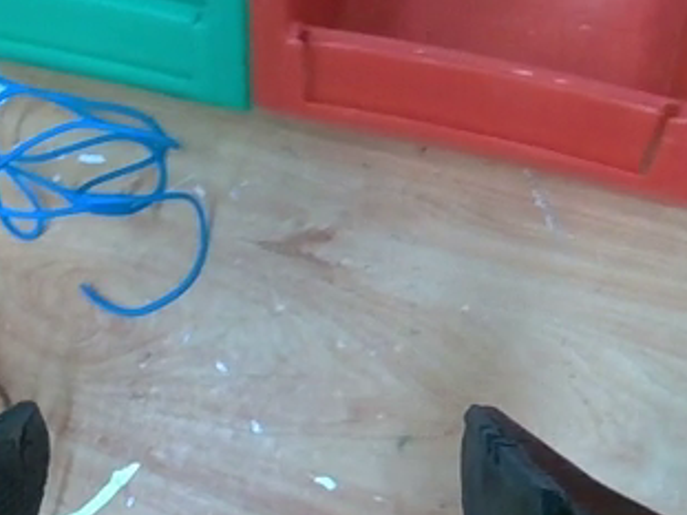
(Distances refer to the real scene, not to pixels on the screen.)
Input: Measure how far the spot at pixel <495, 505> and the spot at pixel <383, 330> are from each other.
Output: A straight line from the spot at pixel <495, 505> to the spot at pixel <383, 330> would be 16.0cm long.
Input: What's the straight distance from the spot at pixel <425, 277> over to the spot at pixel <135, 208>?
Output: Between the spot at pixel <425, 277> and the spot at pixel <135, 208>, the distance is 9.2cm.
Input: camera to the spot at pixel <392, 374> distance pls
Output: From the viewpoint of this photo, the spot at pixel <392, 374> is 27.8cm away.
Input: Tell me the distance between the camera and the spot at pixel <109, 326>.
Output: The spot at pixel <109, 326> sits 29.4cm from the camera.
